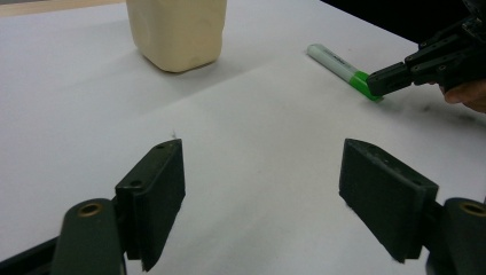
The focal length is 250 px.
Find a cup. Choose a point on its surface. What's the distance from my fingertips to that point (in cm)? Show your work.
Where the fingertips would meet: at (264, 153), depth ≈ 11.4 cm
Cup: at (178, 30), depth ≈ 23.5 cm
Forward = object depth − fingertip depth = 23.5 − 11.4 = 12.1 cm
Right of the fingertips ≈ -7.1 cm
Down from the fingertips ≈ -10.9 cm
Distance = √(forward² + right² + down²) = √(12.1² + (-7.1)² + (-10.9)²) = 17.8 cm
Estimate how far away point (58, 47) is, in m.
0.281
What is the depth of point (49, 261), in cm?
6.0
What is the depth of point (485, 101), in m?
0.262
